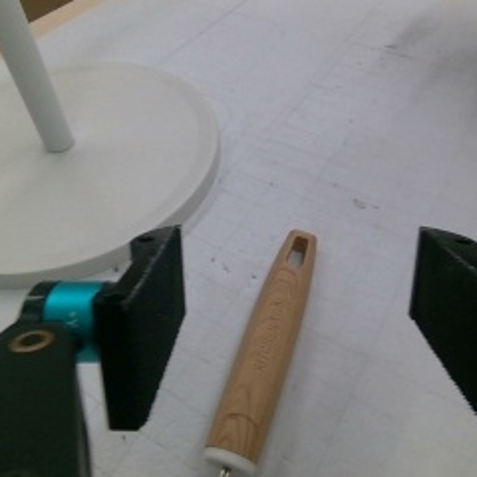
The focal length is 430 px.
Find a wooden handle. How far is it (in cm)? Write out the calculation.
Location: (259, 368)
Edge pixels: (243, 336), (290, 352)
Size in the image = √((290 - 243)² + (352 - 336)²) = 50 px
Physical size ≈ 2.2 cm
Distance = focal length × physical size / size in the image = 430 × 2.2 / 50 = 18.9 cm
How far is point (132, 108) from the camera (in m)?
0.312
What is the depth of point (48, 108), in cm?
25.9
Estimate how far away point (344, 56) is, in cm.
37.7
